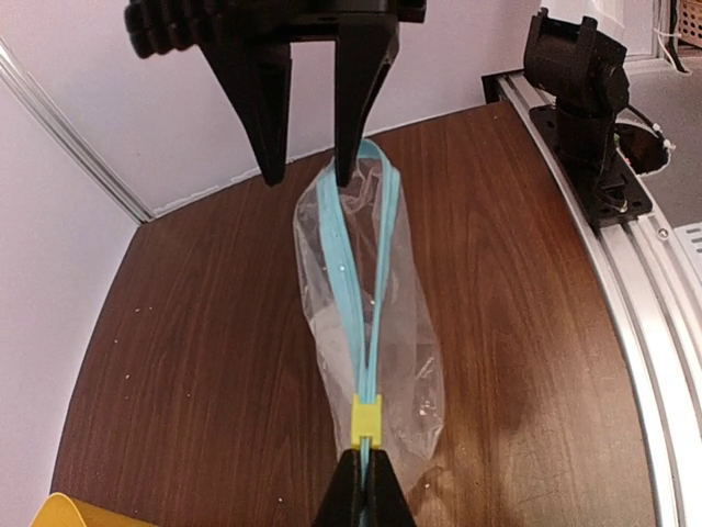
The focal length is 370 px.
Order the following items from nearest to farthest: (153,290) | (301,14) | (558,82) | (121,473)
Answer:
1. (301,14)
2. (558,82)
3. (121,473)
4. (153,290)

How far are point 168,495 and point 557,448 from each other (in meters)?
0.348

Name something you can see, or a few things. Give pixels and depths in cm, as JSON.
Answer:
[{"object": "metal rail", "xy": [647, 307], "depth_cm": 22.8}, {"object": "yellow slider", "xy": [365, 421], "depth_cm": 9.0}]

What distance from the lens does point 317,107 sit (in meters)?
0.517

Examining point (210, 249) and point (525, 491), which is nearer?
point (525, 491)

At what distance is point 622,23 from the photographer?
203 millimetres

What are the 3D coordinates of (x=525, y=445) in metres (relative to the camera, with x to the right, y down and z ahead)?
(0.112, 0.116, 0.215)

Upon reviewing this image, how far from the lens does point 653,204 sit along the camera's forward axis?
263 millimetres

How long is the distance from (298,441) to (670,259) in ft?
1.147

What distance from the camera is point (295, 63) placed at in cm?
46.0

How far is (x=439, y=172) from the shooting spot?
0.401m

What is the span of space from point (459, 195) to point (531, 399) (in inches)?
8.63

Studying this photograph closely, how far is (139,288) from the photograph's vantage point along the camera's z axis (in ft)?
1.685

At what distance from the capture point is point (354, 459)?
0.272ft

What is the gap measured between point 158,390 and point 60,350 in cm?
27.6

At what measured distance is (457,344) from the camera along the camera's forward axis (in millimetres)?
280

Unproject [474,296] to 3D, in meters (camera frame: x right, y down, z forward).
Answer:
(0.095, 0.019, 0.297)

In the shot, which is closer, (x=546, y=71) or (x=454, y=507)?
(x=454, y=507)
